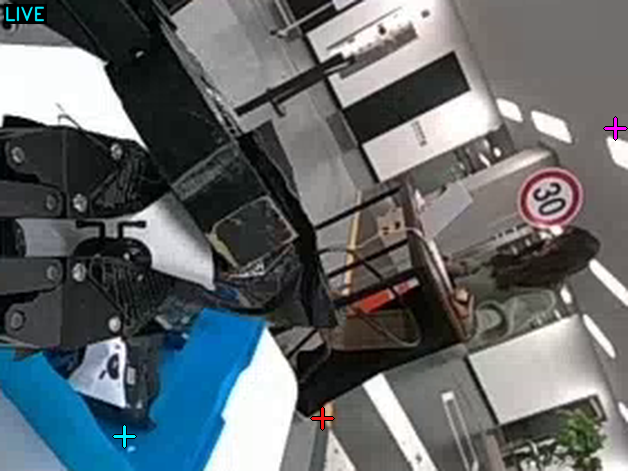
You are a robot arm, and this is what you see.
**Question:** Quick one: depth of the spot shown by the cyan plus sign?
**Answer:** about 0.42 m

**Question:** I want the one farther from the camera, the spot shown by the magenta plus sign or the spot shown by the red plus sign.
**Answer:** the spot shown by the magenta plus sign

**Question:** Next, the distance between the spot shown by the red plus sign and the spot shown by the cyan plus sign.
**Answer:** about 2.44 m

